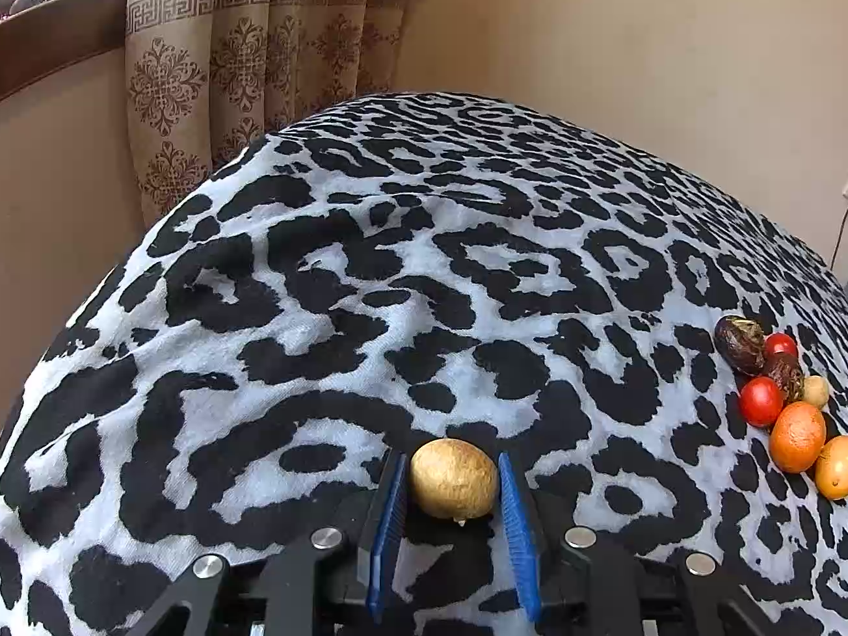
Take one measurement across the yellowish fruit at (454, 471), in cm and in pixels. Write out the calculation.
Real size ≈ 2.4 cm
Opposite edges: (446, 518), (460, 440)
Size in pixels = √((460 - 446)² + (518 - 440)²) = 79 px
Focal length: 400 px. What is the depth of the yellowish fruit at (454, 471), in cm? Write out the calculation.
Distance = focal length × real size / size in pixels = 400 × 2.4 / 79 = 12.2 cm
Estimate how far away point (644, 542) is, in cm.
12.8
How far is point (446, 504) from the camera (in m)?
0.11
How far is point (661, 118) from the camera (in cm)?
88.7
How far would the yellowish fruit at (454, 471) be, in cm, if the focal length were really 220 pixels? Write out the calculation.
Distance = focal length × real size / size in pixels = 220 × 2.4 / 79 = 6.7 cm
